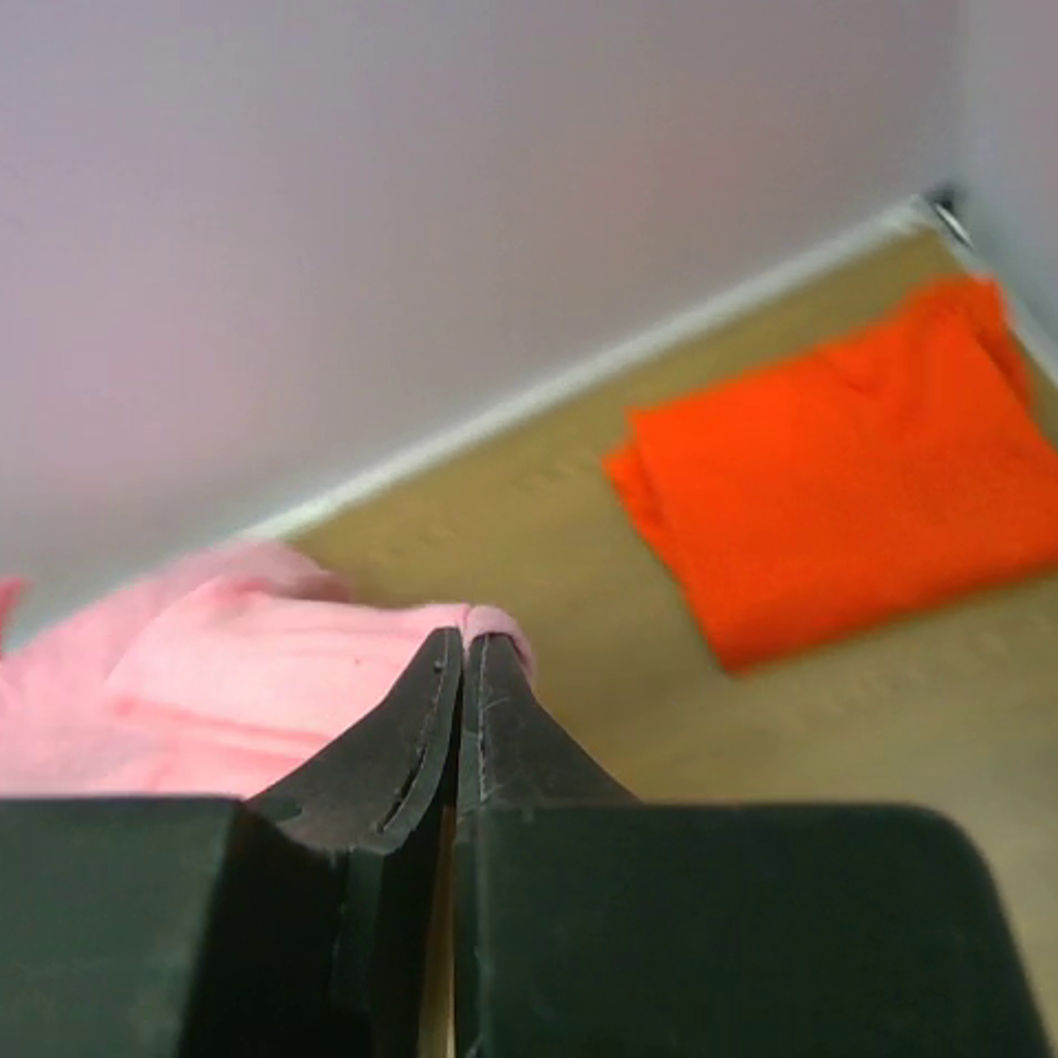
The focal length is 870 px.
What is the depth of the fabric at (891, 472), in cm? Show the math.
Real span ≈ 22.6 cm
Edges: (668, 567), (1027, 415)
Apparent span = √((1027 - 668)² + (567 - 415)²) = 390 px
Distance from the camera = focal length · real span / apparent span = 870 · 22.6 / 390 = 50.4 cm
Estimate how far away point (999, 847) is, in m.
0.441
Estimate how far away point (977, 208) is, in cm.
60.9
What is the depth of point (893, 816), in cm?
3.4
